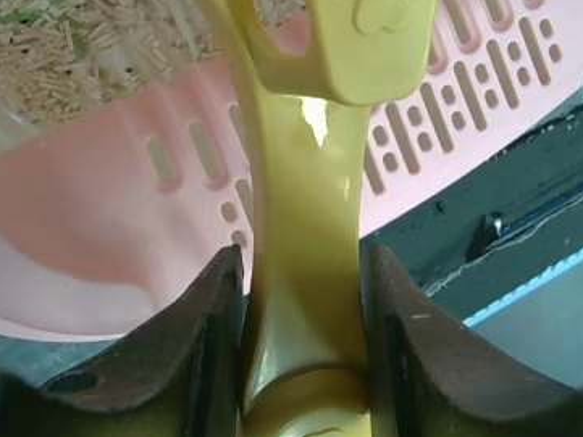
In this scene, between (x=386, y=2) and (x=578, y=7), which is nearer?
(x=386, y=2)

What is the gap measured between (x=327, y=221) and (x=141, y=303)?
0.245 ft

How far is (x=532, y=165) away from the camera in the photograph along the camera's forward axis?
363 millimetres

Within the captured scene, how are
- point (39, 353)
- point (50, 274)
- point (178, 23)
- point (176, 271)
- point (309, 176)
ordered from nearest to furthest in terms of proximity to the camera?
1. point (309, 176)
2. point (50, 274)
3. point (176, 271)
4. point (178, 23)
5. point (39, 353)

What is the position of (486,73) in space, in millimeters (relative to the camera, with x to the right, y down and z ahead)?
(61, -45, 193)

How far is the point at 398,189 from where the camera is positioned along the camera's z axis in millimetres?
202

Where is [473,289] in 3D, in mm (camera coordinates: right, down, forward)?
(116, 45, 399)

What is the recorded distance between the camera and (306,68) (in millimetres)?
94

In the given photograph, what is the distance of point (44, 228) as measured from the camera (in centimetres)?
15.5

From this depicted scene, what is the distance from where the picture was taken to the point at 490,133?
0.203 m

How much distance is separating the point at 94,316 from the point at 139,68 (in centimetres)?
11.1

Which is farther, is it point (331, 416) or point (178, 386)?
point (331, 416)

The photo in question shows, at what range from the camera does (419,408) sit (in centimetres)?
6.6

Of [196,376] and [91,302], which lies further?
[91,302]

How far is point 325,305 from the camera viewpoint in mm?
123

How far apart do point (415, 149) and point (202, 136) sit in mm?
68

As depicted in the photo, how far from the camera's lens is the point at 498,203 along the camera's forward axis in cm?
36.8

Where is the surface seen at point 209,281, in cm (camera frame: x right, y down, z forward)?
(-1.5, 1.2, 12.0)

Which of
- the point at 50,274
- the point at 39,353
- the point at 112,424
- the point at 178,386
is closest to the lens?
the point at 112,424

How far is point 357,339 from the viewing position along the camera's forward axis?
12.8 cm

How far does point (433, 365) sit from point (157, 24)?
0.626 feet

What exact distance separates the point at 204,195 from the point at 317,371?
67mm

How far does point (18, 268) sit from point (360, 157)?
0.089 meters
